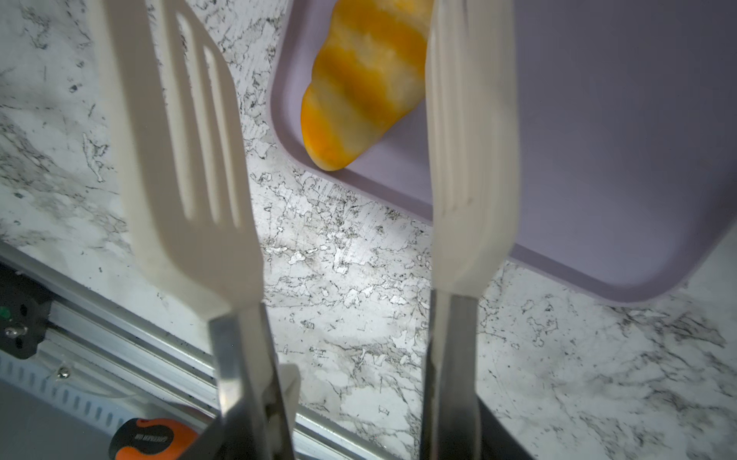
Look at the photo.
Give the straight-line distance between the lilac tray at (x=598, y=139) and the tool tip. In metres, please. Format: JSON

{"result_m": 0.179}

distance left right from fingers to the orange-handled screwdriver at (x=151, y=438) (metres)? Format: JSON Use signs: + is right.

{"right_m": -0.172}

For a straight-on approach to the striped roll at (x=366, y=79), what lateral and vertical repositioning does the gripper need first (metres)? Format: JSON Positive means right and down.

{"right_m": 0.002, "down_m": -0.090}

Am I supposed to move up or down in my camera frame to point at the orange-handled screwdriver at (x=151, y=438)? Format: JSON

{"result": "down"}

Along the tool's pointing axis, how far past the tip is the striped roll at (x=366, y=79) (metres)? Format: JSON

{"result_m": 0.077}

